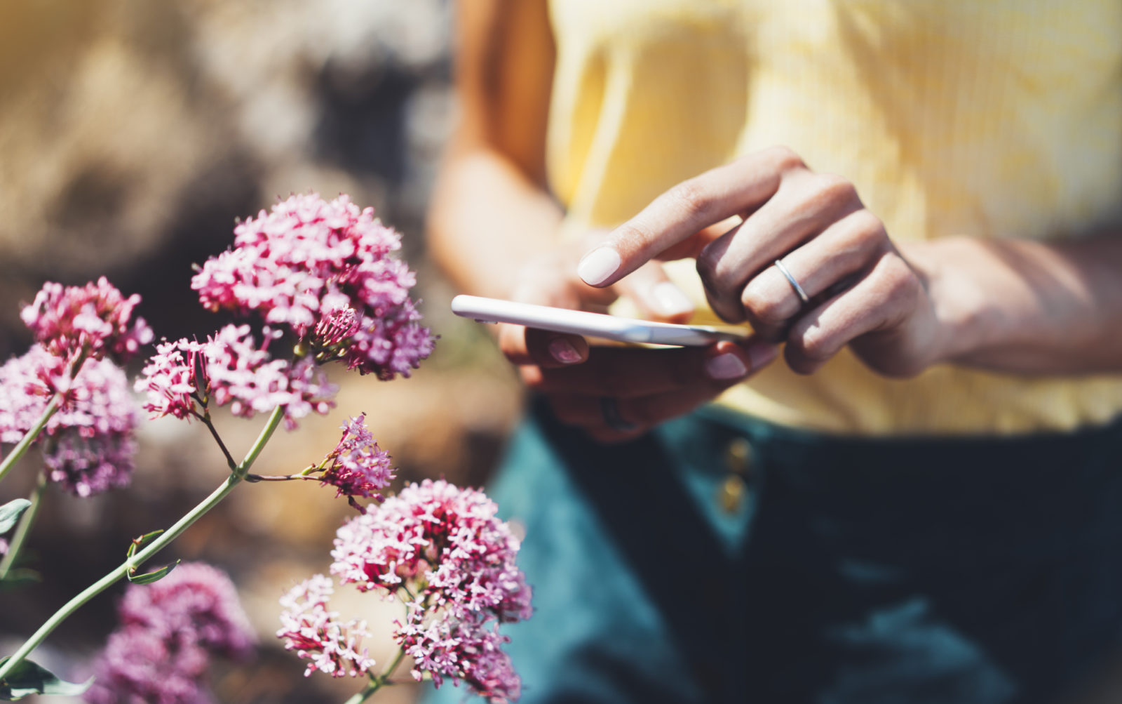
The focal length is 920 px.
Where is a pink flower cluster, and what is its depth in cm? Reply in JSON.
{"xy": [323, 283], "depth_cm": 27.3}
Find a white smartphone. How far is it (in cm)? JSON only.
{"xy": [589, 322], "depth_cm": 31.4}
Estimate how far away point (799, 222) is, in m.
0.37
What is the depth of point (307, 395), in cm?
26.8
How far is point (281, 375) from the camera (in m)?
0.27
